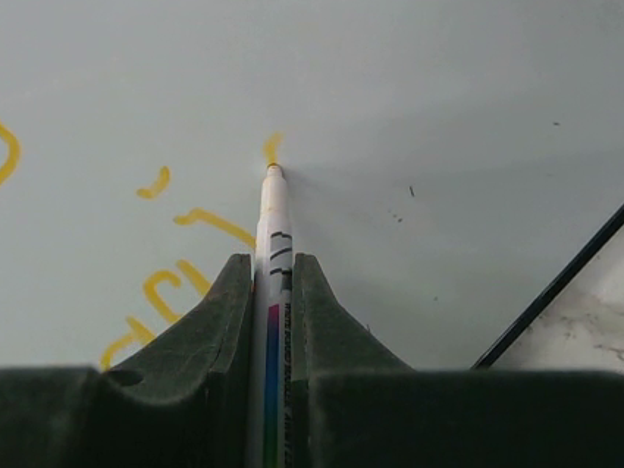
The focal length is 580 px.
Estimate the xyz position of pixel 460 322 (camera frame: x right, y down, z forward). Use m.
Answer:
(0.055, 0.032, 0.217)

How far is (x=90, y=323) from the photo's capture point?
20.2 cm

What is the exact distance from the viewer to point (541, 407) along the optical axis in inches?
1.38

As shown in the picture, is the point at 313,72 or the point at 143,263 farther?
the point at 143,263

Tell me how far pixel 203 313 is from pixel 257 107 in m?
0.086

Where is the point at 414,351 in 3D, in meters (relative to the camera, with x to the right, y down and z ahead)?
(0.039, 0.044, 0.221)

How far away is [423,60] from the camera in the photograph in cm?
17.2

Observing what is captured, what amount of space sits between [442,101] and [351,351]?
4.42 inches

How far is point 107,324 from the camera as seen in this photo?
20.3 cm

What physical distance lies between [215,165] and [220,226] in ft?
0.071

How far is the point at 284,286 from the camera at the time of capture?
0.128 meters

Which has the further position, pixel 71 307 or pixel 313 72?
pixel 71 307

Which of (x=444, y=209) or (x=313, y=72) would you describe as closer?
(x=313, y=72)

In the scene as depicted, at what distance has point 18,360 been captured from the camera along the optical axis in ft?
0.675

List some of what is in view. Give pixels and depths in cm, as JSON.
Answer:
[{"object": "marker", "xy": [270, 222], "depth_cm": 15.5}]

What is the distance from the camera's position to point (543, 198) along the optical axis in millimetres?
197

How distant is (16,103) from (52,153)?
0.018 metres

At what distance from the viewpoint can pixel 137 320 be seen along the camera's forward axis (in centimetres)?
20.3
